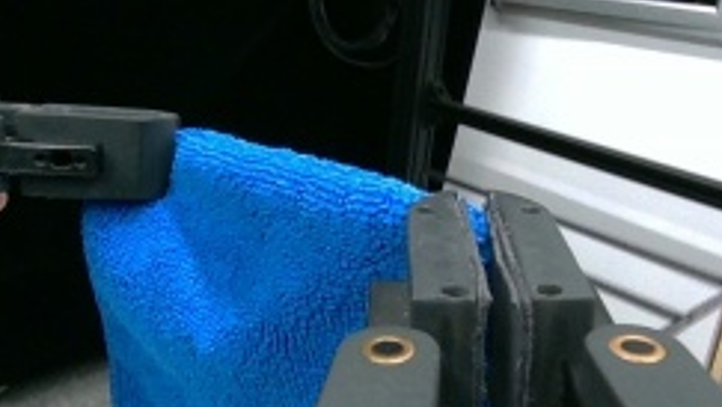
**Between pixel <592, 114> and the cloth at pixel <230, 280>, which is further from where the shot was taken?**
pixel <592, 114>

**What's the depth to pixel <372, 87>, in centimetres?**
162.4

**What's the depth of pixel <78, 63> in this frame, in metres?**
1.217

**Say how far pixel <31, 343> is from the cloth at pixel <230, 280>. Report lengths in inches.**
54.8

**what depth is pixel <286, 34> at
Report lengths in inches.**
56.6

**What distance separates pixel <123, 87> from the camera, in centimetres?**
127.7

